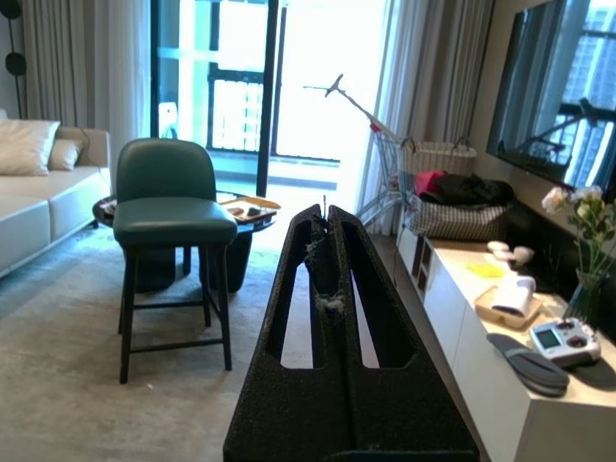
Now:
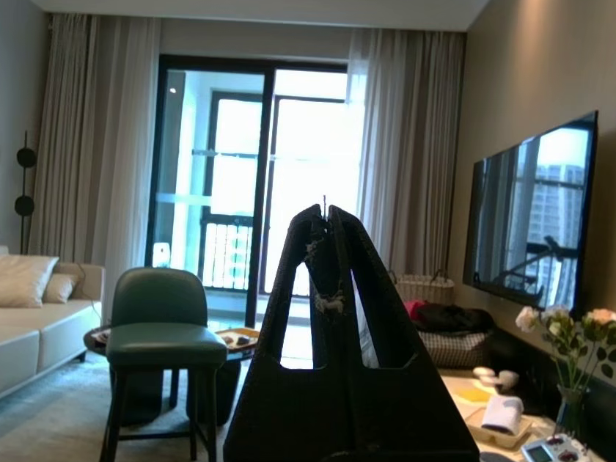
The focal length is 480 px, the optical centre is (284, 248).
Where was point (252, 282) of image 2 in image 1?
[263, 142]
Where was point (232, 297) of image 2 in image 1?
[243, 159]
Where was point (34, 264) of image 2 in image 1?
[34, 129]
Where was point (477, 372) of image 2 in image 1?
[491, 246]
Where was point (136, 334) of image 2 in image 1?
[142, 210]
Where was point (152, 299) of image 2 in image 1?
[157, 173]
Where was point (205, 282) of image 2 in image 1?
[215, 143]
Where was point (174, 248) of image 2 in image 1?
[182, 107]
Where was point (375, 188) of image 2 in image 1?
[399, 40]
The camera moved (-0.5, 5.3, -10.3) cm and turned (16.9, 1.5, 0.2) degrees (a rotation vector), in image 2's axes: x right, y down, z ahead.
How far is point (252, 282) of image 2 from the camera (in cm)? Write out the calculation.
In image 1: (263, 142)
Lens distortion: small
Corrected for the turn = (263, 142) rotated by (-16.9, -1.5, -0.2) degrees = (251, 285)
Disparity in y = 285 - 282 = 3 px, too small to triangulate
Estimated depth ≈ 419.6 cm
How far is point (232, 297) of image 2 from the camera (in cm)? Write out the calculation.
In image 1: (243, 159)
Lens distortion: small
Corrected for the turn = (243, 159) rotated by (-16.9, -1.5, -0.2) degrees = (231, 302)
Disparity in y = 302 - 297 = 5 px, too small to triangulate
Estimated depth ≈ 431.9 cm
